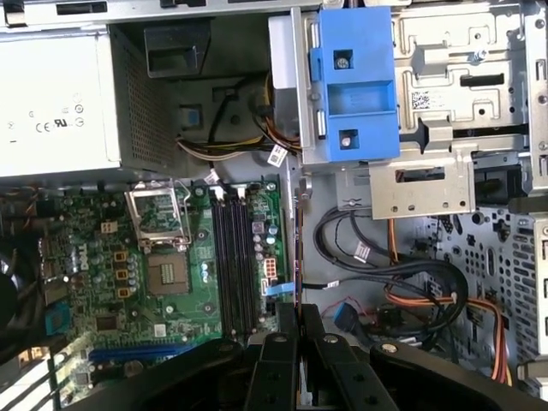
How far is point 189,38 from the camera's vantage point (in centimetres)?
19.3

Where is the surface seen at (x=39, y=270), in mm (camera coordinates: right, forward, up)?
(-206, 293, -53)

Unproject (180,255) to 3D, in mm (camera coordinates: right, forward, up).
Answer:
(-95, 340, -47)

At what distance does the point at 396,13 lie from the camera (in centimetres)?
18.9

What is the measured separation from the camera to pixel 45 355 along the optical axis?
0.322 metres

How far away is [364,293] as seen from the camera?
1.158 feet

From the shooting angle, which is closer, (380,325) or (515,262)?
(515,262)

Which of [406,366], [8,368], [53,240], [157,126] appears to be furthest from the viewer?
[53,240]

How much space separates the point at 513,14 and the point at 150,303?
14.51 inches

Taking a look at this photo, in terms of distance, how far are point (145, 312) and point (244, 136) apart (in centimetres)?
20.6

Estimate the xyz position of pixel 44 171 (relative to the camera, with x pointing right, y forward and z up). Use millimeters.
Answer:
(-134, 195, 22)

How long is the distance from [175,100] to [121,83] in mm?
133

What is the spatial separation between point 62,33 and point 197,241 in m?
0.205

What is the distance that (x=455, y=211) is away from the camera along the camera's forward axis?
195 mm

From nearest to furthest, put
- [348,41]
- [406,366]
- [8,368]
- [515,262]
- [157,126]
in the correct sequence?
[406,366] → [348,41] → [515,262] → [157,126] → [8,368]

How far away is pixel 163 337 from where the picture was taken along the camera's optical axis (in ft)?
1.138

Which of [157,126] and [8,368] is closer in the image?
[157,126]

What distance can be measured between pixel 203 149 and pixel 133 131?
0.118 m

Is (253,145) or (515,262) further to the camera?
(253,145)

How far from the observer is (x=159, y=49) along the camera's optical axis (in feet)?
0.638

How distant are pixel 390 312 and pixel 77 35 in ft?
1.075

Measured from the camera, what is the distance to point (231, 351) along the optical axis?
10.5 centimetres

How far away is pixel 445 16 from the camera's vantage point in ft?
0.624
